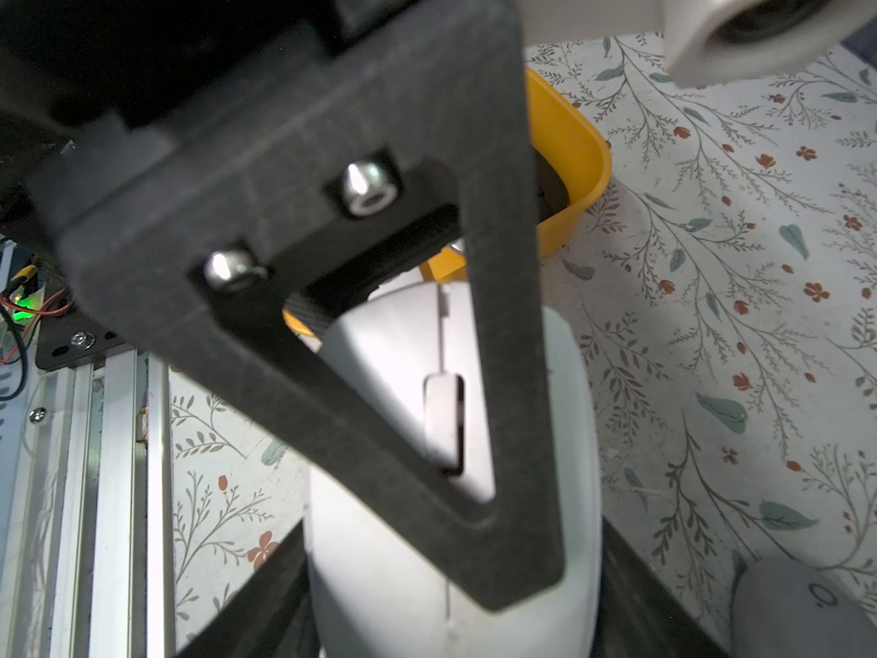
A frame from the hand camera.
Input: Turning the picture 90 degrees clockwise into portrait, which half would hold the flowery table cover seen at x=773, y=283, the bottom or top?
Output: bottom
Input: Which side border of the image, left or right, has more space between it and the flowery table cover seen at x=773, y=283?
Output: left
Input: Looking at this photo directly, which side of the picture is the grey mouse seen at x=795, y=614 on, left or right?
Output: right
